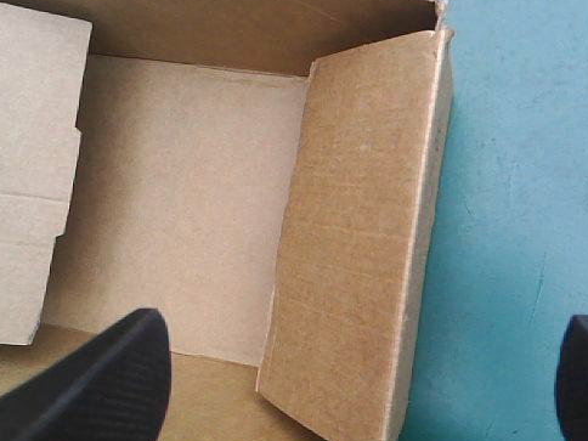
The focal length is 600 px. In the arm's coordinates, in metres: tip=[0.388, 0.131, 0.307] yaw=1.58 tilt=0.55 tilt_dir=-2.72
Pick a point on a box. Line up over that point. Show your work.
Box: pixel (264, 118)
Going straight down, the gripper lands at: (452, 307)
Error right in the image ≈ -0.115 m
Error up in the image ≈ 0.111 m
Image right, in the arm's axes = (cos(yaw), sin(yaw)) = (cos(1.58), sin(1.58)) = (-0.009, 1.000)
Image up, in the arm's axes = (-sin(yaw), cos(yaw)) = (-1.000, -0.009)
Move = error right · image right + error up · image up = -0.115 · (-0.009, 1.000) + 0.111 · (-1.000, -0.009) = (-0.110, -0.116) m
New position = tip + move = (0.388, 0.131) + (-0.110, -0.116) = (0.278, 0.015) m
Distance to move = √((-0.110)² + (-0.116)²) = 0.160 m
Lined up already (within 0.02 m)? 0.160 ≥ 0.02, so no
